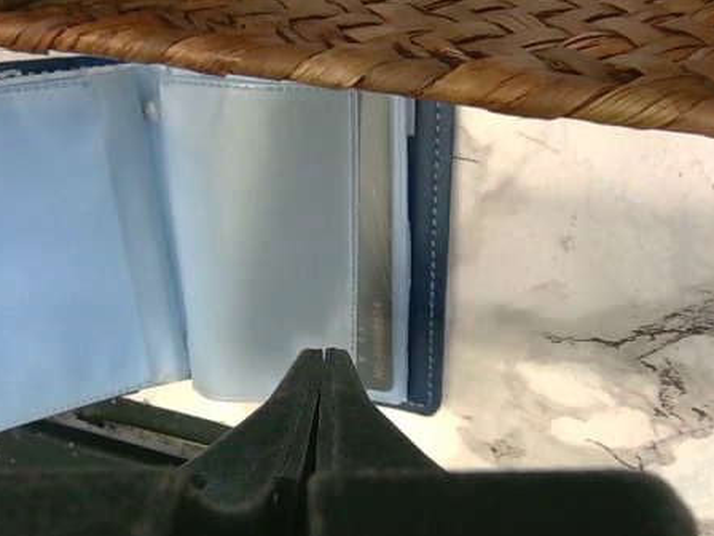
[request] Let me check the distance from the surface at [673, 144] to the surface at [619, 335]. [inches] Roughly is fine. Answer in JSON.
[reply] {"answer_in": 2}
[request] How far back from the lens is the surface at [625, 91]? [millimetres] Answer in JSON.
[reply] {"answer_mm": 74}
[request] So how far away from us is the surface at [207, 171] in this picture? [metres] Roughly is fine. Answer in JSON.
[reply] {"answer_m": 0.15}
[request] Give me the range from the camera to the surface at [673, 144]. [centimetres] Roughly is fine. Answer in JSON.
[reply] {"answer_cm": 14}
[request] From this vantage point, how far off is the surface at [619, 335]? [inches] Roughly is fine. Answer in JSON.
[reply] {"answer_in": 6}
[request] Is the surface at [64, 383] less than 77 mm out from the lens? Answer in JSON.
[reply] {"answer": false}
